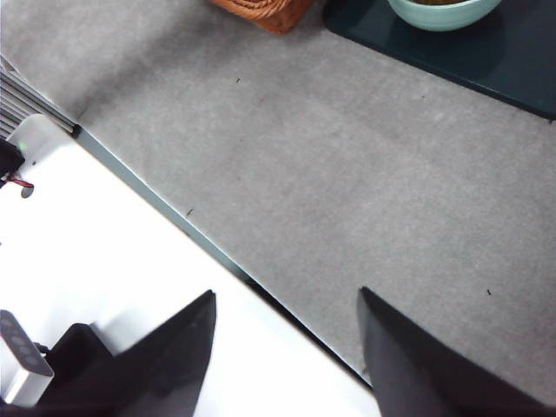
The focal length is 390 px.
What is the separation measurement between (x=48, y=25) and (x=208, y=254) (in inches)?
18.44

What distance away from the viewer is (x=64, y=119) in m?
0.50

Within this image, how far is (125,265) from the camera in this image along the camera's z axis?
39.1 centimetres

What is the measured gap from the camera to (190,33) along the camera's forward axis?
0.48 meters

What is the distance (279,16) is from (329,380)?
13.28 inches

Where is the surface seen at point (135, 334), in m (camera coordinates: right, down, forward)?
(-0.138, 0.117, 0.362)

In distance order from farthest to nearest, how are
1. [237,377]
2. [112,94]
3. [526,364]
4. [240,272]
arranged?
[112,94] → [240,272] → [237,377] → [526,364]

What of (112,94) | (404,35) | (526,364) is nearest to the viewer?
(526,364)

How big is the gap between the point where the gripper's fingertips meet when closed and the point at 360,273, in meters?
0.21

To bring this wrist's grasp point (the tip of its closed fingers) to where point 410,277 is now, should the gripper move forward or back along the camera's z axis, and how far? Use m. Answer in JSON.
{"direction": "forward", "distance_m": 0.186}

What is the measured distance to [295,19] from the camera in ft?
1.38

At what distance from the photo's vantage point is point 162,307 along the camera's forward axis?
36.3 centimetres

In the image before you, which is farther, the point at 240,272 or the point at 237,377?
the point at 240,272

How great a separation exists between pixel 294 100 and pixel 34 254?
0.33m

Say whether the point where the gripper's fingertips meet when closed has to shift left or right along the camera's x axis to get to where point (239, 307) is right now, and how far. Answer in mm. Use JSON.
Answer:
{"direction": "left", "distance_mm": 41}

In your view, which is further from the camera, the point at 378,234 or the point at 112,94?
the point at 112,94

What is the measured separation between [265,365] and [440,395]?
0.886ft

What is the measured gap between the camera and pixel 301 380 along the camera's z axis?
1.007 feet

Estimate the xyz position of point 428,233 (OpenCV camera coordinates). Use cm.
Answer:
(11.6, 2.1, 31.6)

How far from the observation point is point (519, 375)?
26.6 cm

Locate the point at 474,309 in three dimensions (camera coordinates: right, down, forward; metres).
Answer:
(0.139, 0.075, 0.288)

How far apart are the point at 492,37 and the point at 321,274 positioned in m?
0.26

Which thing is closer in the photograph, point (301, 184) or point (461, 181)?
point (461, 181)

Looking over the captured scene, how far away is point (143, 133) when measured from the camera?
0.45 meters

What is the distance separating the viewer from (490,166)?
1.049 ft

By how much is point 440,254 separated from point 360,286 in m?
0.07

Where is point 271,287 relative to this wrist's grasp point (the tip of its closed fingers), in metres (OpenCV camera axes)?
(-0.013, 0.040, 0.218)
